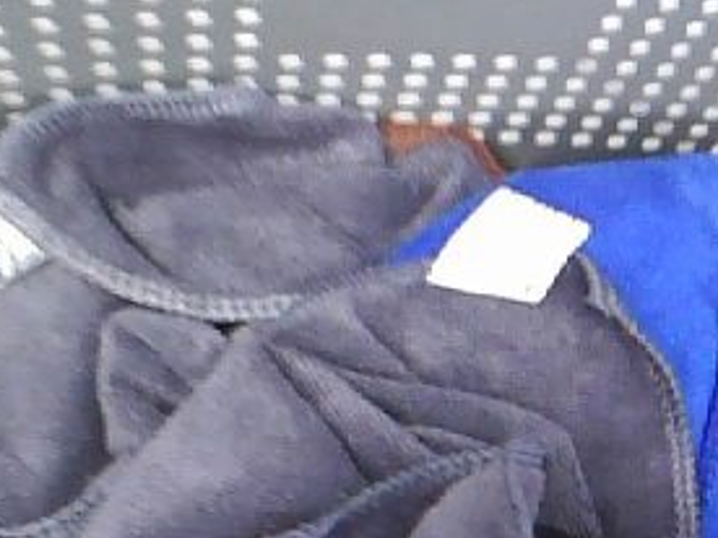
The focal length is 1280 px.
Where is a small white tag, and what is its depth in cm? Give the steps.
Location: (516, 243)
Opposite edges: (467, 222), (549, 281)
Apparent size = sqrt((549 - 467)^2 + (281 - 222)^2) = 101 px
Physical size: about 2.4 cm
Distance = focal length * physical size / apparent size = 1280 * 2.4 / 101 = 30.4 cm
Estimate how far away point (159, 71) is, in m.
0.29
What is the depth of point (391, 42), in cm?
28.9
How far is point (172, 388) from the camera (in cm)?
29.0
